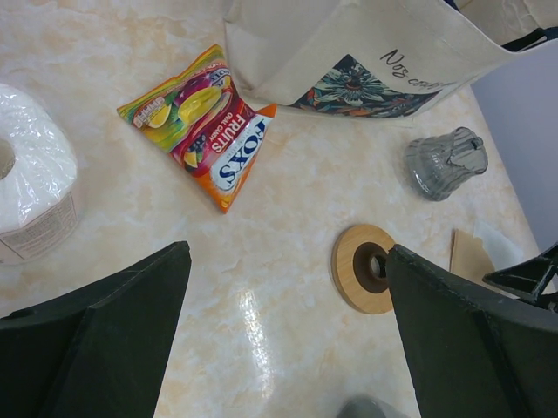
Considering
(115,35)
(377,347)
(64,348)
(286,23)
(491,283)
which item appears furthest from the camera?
(491,283)

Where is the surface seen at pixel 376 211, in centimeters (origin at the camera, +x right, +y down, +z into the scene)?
(13.7, 0.2, 50.3)

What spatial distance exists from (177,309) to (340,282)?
1.029 ft

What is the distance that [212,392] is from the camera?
1.084 feet

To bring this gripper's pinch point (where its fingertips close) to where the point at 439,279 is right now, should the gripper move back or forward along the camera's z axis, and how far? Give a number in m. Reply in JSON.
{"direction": "back", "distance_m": 0.048}

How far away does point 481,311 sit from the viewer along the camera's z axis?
0.077 meters

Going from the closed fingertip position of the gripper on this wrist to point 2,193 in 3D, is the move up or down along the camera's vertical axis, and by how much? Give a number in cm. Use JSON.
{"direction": "up", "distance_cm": 2.9}

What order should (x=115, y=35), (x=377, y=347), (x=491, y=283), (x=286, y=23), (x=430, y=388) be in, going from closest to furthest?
1. (x=430, y=388)
2. (x=286, y=23)
3. (x=115, y=35)
4. (x=377, y=347)
5. (x=491, y=283)

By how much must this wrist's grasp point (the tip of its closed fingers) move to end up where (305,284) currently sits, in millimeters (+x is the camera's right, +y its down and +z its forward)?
(26, 71, 264)

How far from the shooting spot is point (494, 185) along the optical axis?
67.7cm

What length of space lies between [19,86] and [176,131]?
0.153 m

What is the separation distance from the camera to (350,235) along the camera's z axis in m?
0.453

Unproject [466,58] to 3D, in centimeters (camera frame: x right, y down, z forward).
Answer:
(17.2, -14.2, 31.7)

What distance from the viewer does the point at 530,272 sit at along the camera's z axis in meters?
0.481

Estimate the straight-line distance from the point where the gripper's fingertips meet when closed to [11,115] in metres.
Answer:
0.209

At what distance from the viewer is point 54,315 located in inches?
2.82

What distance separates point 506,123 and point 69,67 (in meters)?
0.824

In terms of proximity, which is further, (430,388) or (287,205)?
(287,205)

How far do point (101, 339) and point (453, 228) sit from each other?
59.8 cm

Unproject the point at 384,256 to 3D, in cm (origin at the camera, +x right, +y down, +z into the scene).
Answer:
(13.8, 6.4, 46.6)

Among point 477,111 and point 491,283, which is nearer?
point 491,283

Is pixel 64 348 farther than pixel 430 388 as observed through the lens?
No

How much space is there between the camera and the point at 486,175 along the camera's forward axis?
2.207 feet

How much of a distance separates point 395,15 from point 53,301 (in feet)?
1.054

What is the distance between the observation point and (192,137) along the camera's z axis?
1.155 feet

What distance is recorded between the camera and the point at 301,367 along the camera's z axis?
380mm

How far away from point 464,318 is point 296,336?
1.082 feet
